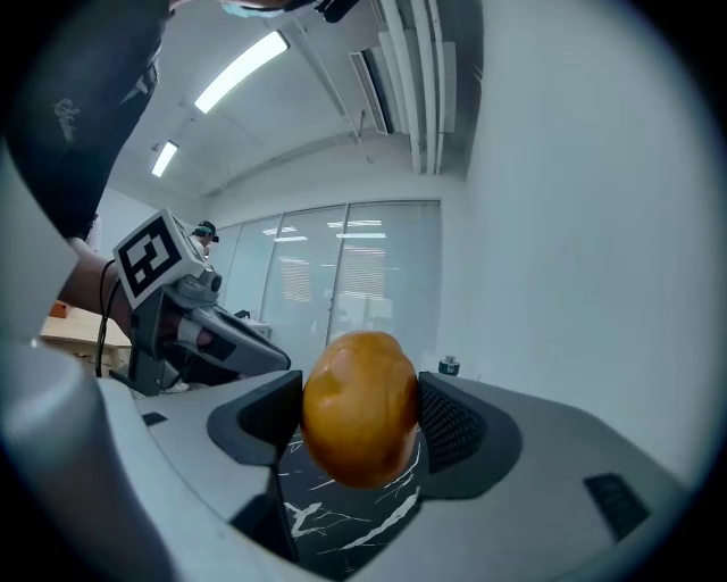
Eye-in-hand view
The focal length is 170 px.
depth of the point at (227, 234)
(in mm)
2754 mm
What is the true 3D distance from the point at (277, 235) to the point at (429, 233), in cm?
204.8 cm
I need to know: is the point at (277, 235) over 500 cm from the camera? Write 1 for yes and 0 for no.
0
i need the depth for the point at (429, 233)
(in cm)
167.1 cm
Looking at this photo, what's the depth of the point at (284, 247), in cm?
221.2 cm
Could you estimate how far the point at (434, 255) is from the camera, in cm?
162.5 cm
